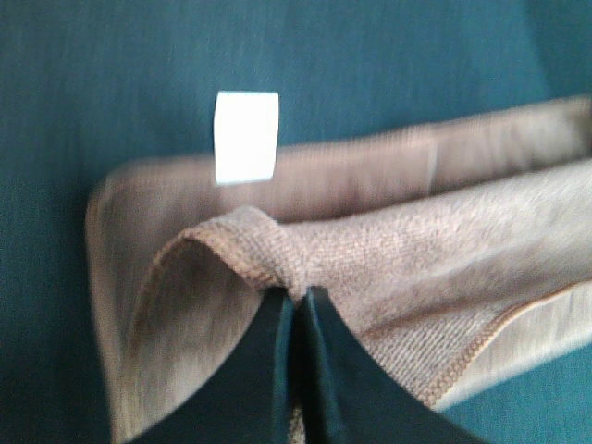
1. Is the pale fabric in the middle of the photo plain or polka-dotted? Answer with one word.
Plain
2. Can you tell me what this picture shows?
A dark gripper is reaching down to a folded piece of beige-pink cloth with a small white tag, lying on a dark teal surface.
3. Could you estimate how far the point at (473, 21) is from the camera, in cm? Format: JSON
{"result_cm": 28.9}
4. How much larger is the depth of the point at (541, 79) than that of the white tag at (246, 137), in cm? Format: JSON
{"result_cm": 9.6}
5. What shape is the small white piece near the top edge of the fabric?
Roughly rectangular
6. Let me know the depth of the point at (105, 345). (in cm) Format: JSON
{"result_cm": 16.9}
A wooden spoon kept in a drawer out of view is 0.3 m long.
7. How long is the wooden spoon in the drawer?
The wooden spoon is 0.3 m long.
